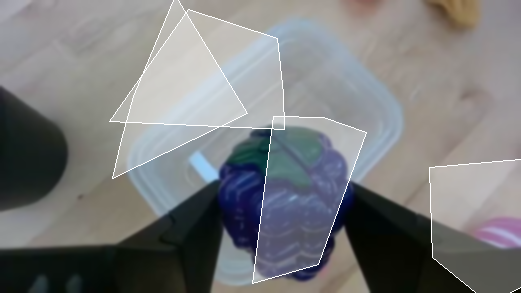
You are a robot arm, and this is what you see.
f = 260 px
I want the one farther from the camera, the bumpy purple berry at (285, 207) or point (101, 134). point (101, 134)
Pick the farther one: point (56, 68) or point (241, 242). point (56, 68)
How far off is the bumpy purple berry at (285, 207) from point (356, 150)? 17.7 centimeters
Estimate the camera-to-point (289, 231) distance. 7.3 centimeters
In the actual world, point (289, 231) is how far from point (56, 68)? 27.8 centimeters
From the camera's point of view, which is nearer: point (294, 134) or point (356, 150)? point (294, 134)
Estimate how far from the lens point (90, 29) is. 25.1 centimeters
